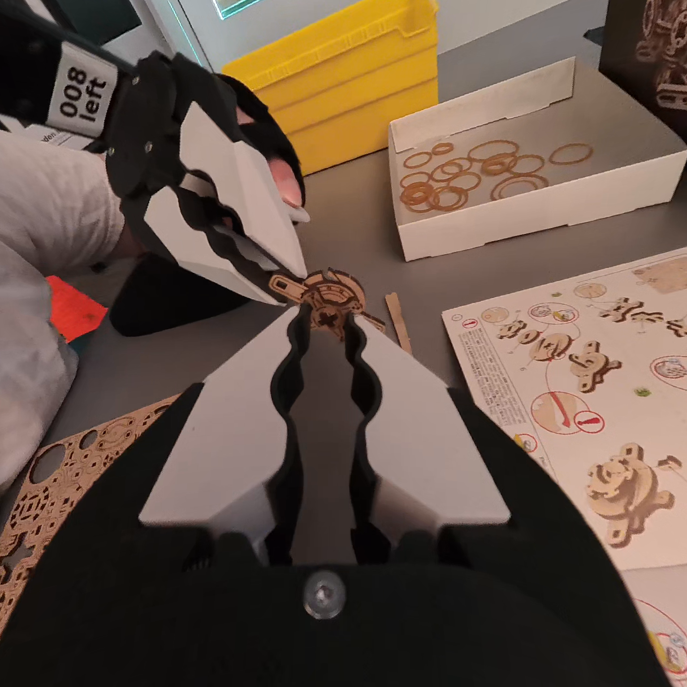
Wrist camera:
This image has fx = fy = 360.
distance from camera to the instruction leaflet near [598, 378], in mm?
169 millimeters.
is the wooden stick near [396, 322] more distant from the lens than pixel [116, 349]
No.
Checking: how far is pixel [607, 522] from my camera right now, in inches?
5.5 inches.
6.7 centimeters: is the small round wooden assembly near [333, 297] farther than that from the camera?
Yes.
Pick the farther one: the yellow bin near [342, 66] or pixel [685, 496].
The yellow bin near [342, 66].
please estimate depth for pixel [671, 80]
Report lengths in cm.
23.9 centimeters.
